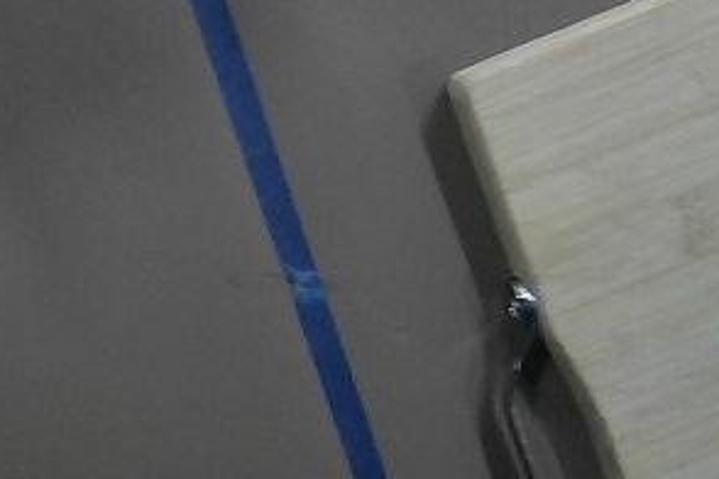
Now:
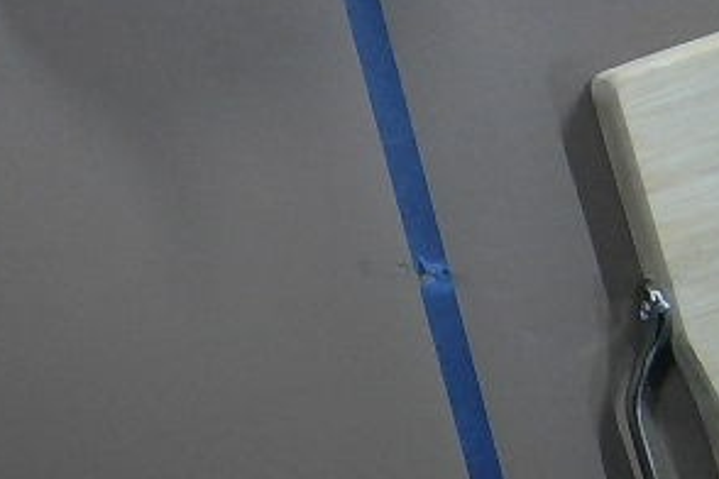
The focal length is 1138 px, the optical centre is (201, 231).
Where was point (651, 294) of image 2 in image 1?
[518, 291]
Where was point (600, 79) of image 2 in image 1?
[454, 80]
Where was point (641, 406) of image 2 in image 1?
[518, 401]
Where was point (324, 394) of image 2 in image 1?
[200, 409]
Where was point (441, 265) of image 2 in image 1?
[310, 272]
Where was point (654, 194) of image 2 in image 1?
[513, 193]
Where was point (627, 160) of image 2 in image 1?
[485, 159]
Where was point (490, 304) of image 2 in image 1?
[361, 309]
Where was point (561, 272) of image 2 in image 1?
[430, 273]
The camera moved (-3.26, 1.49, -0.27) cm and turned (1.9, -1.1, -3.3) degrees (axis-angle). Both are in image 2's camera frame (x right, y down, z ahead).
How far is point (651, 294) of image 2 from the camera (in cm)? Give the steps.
Same point in image 1: (518, 291)
Lens distortion: small
Without the rotation = (518, 291) rotated by (-1.9, 1.1, 3.3) degrees = (537, 348)
Disparity in x = 537 - 651 = -114 px
Pixels from centre = 537 - 201 = 336 px
Depth = (focal length * move right - pixels from centre * move ahead) / disparity = (1138 * (-3.26) - 336 * (-0.27)) / (-114) = (-3709.88 - (-90.72)) / (-114) = -3619.16 / (-114) = 31.7 cm
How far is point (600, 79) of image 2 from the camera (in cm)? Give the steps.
Same point in image 1: (454, 80)
Lens distortion: small
Without the rotation = (454, 80) rotated by (-1.9, 1.1, 3.3) degrees = (483, 133)
Disparity in x = 483 - 600 = -117 px
Pixels from centre = 483 - 201 = 282 px
Depth = (focal length * move right - pixels from centre * move ahead) / disparity = (1138 * (-3.26) - 282 * (-0.27)) / (-117) = (-3709.88 - (-76.14)) / (-117) = -3633.74 / (-117) = 31.1 cm
